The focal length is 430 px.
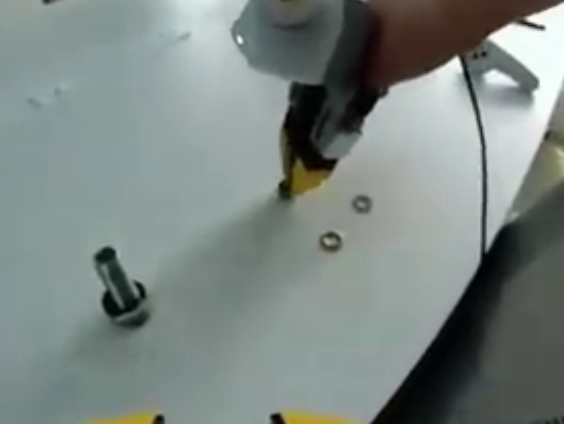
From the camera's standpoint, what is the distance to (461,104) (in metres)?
0.53

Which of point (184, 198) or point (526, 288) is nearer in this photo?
point (526, 288)

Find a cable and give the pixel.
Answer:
[481, 131]

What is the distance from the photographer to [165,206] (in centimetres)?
39.5

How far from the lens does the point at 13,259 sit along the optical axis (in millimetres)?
347

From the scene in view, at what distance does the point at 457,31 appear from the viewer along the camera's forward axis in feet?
0.81

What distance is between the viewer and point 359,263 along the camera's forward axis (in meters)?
0.35

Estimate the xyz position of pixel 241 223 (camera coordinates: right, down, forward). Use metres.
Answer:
(-0.036, 0.010, 0.380)

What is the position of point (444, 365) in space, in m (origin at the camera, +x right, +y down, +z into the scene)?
(0.125, 0.111, 0.292)

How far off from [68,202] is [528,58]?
77.5 cm

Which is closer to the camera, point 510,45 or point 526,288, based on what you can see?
point 526,288

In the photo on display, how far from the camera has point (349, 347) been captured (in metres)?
0.30

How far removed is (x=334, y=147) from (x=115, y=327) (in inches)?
8.47

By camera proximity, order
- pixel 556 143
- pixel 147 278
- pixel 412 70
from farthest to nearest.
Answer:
pixel 556 143 > pixel 147 278 > pixel 412 70

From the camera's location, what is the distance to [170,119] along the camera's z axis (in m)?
0.50

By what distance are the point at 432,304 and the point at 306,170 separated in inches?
5.82

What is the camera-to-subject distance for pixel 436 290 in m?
0.33

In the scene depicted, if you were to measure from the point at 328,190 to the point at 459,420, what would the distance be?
0.24 m
